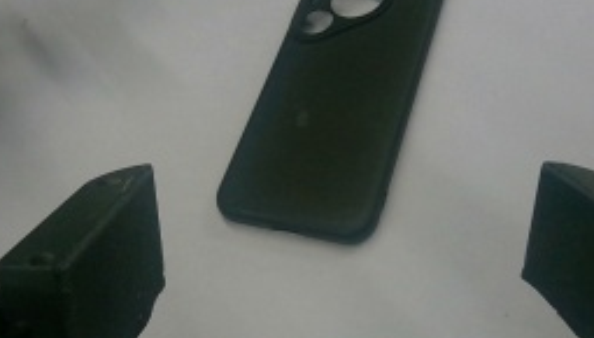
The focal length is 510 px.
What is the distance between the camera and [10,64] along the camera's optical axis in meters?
0.364

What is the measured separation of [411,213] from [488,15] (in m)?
0.113

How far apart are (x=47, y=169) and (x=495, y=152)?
0.799 ft

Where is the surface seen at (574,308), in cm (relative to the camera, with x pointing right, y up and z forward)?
(5.1, -2.6, 8.9)

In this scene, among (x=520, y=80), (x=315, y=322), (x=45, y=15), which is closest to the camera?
(x=315, y=322)

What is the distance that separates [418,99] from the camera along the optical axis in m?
0.240

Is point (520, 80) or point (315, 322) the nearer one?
point (315, 322)

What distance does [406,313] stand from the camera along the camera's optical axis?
7.48 inches

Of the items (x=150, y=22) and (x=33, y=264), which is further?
(x=150, y=22)

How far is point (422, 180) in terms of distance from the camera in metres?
0.217

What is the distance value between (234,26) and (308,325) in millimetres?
187

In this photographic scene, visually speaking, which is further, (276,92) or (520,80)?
(276,92)

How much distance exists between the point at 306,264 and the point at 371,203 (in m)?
0.038

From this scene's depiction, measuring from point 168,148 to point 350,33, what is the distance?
112 millimetres

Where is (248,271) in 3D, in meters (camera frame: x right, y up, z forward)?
(-0.021, -0.045, 0.221)

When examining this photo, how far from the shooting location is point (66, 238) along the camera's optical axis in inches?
2.95

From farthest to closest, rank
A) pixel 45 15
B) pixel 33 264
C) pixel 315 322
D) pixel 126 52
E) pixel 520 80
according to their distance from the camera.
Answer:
pixel 45 15 > pixel 126 52 > pixel 520 80 > pixel 315 322 > pixel 33 264

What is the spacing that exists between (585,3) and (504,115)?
7.2 cm

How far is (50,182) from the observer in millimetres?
291

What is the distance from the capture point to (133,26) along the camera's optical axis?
1.119 feet

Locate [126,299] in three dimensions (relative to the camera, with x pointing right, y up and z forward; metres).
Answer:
(-0.029, -0.022, 0.086)

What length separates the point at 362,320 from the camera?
19.4cm

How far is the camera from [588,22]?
23.2cm
